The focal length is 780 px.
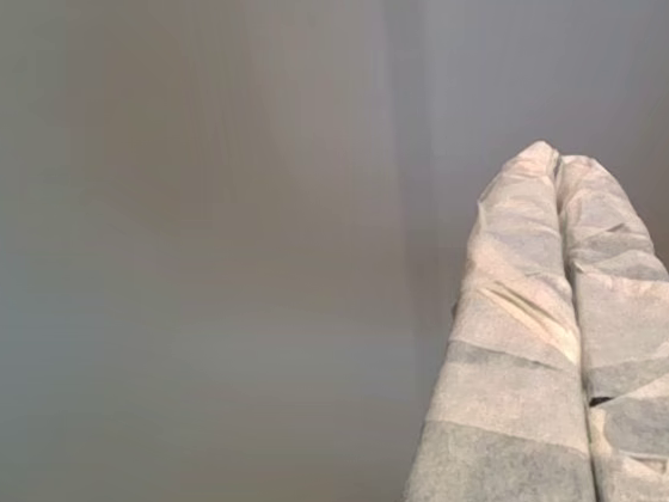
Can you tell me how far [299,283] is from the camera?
639mm

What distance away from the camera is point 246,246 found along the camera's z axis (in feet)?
2.02

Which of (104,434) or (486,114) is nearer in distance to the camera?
(486,114)

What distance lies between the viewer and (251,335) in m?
0.69

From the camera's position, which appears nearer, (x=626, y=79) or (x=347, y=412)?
(x=626, y=79)

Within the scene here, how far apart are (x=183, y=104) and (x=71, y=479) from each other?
1.698 feet

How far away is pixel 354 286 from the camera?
2.089 ft

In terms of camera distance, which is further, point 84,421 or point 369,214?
point 84,421

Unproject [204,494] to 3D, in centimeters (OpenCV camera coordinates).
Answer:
(-13.3, 26.1, 88.9)

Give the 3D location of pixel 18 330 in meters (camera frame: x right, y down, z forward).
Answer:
(-0.254, 0.065, 0.708)

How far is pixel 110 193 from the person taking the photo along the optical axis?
588 millimetres

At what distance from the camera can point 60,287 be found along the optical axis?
2.184ft

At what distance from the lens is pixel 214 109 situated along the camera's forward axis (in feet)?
1.73

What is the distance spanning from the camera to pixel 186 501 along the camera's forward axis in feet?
2.96

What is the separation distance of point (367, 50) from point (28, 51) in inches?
8.08

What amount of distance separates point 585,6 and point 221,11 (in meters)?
0.22

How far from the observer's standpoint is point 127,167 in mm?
570

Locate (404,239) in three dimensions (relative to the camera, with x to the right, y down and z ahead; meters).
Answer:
(0.055, -0.009, 0.596)

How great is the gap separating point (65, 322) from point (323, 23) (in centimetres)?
36.1

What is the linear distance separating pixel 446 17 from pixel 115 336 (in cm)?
40.6

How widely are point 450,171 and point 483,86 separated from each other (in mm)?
73
